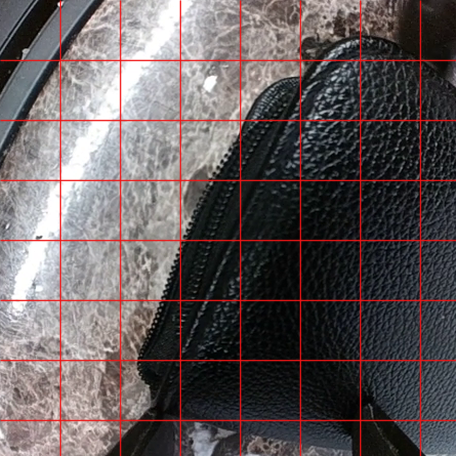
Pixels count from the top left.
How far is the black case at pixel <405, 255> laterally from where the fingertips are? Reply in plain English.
33 mm to the right, approximately.

